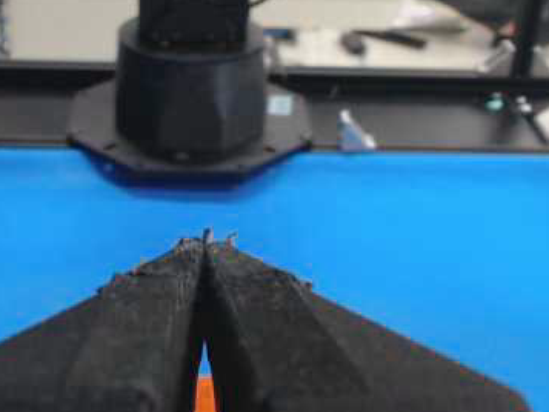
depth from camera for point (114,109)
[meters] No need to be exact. 0.80
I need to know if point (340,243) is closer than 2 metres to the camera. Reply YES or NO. YES
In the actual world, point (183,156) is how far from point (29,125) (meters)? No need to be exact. 0.17
